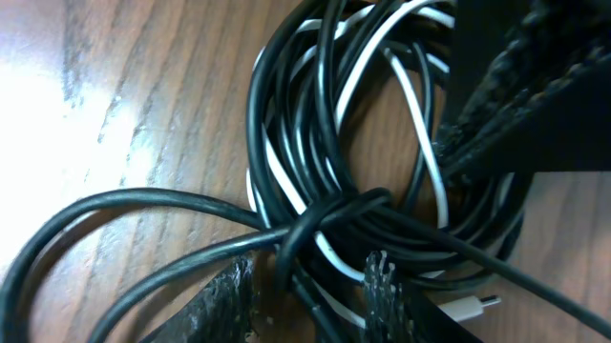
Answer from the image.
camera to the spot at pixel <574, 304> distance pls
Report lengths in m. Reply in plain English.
From where the picture was taken, the spot at pixel <574, 304> is about 0.131 metres away.

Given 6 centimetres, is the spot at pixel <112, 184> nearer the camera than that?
No.

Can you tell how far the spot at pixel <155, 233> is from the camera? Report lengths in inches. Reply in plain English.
Measured from the camera, the spot at pixel <155, 233> is 4.0 inches away.

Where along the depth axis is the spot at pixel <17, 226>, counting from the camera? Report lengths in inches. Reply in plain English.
In this image, the depth of the spot at pixel <17, 226> is roughly 3.6 inches.

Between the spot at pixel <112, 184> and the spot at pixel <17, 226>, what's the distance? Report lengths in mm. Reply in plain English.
Taking depth into account, the spot at pixel <112, 184> and the spot at pixel <17, 226> are 28 millimetres apart.

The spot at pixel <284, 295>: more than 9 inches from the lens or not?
No.

